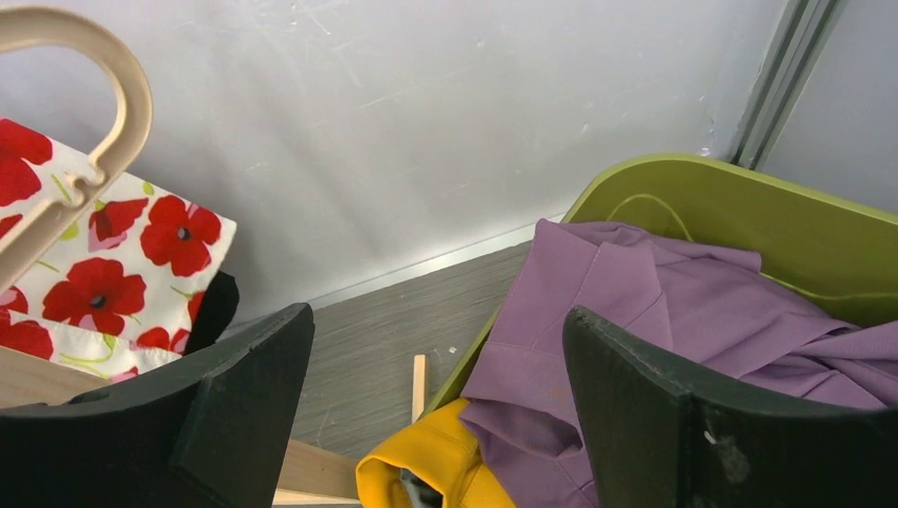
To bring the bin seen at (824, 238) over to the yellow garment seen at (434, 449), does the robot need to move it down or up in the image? down
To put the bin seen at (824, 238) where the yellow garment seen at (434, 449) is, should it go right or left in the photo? left
